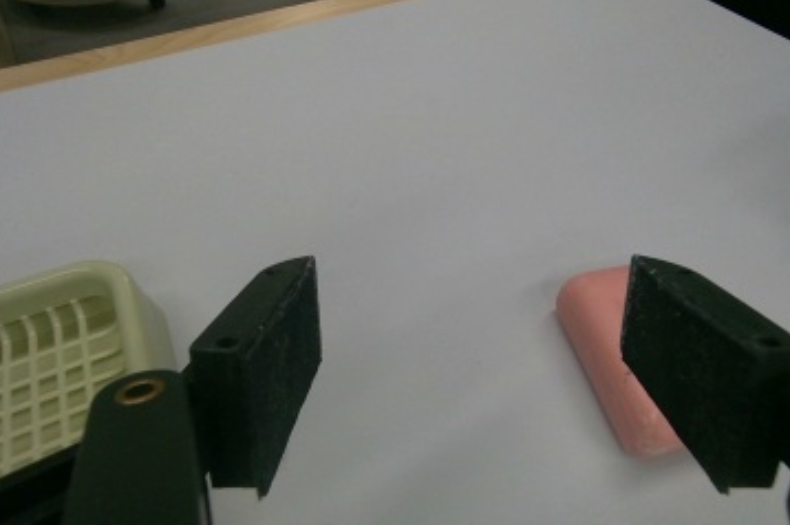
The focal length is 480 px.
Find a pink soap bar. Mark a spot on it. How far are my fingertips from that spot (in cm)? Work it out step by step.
Where the fingertips would meet: at (462, 292), depth ≈ 11.4 cm
Pink soap bar: at (592, 298), depth ≈ 19.9 cm
Ahead = object depth − fingertip depth = 19.9 − 11.4 = 8.5 cm
Right of the fingertips ≈ 6.1 cm
Down from the fingertips ≈ 0.8 cm
Straight-line distance = √(ahead² + right² + down²) = √(8.5² + 6.1² + 0.8²) = 10.5 cm
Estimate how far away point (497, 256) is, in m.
0.245
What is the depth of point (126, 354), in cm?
17.0
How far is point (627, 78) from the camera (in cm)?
35.6
